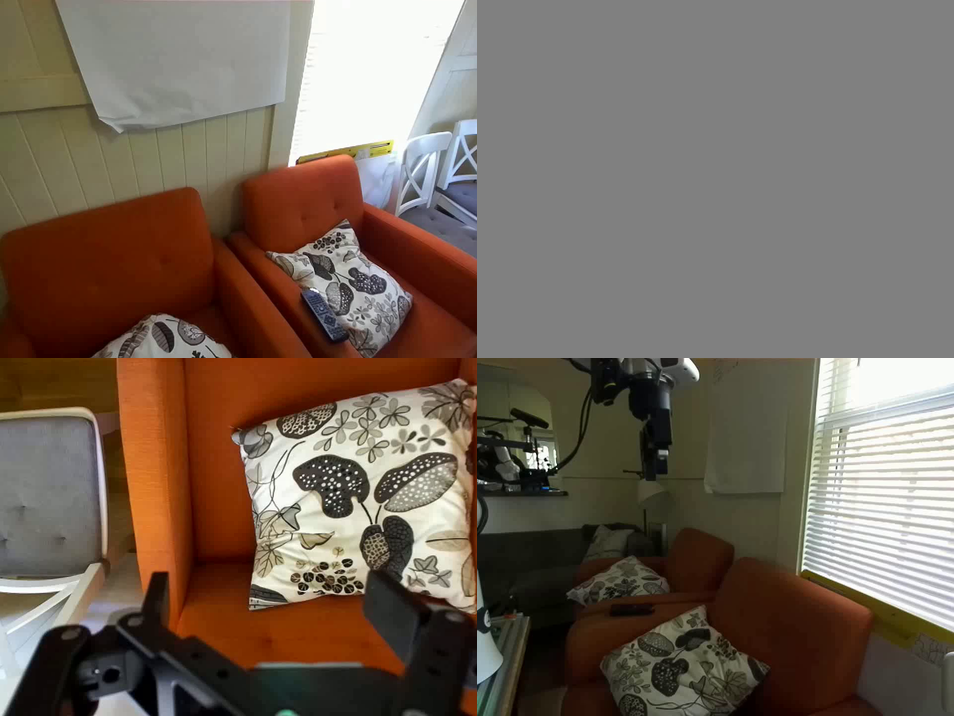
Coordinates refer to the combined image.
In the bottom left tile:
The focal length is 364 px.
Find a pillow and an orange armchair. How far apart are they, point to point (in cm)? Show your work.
Pillow: at (359, 502), depth: about 69.4 cm
Orange armchair: at (156, 458), depth: about 64.7 cm
Gap across the image: about 38.9 cm
Depth gap = 69.4 - 64.7 = 4.7 cm
Straight-line distance = sqrt(gap across the image^2 + depth gap^2) = sqrt(38.9^2 + 4.7^2) = 39.2 cm
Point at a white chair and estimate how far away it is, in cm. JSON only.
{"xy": [0, 636], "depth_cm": 80.8}
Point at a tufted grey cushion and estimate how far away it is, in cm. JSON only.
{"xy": [25, 492], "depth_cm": 91.1}
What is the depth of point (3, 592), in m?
0.962
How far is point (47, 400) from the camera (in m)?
1.443
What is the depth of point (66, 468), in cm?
87.6
